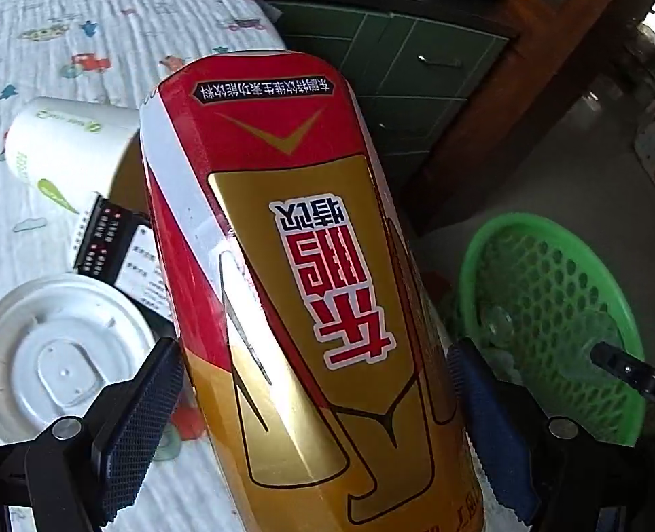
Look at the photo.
> Identify the one closer to the camera: the basket at 585,271 or the surface at 270,421.
The surface at 270,421.
> What distance separates the white round lid at 62,359 from the camera? (in millimeters)
About 175 millimetres.
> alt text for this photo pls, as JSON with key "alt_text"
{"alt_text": "Gripper camera view of a red and gold drink can between two dark jaws, with a paper cup, a white lid and a green basket in the background"}
> the surface at 654,173 further than 1200 millimetres from cam
Yes.
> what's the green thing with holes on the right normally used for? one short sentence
It's normally used for holding trash or other small items.
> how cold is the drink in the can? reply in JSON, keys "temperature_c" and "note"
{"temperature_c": null, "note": "can't tell the drink's temperature from a photo"}
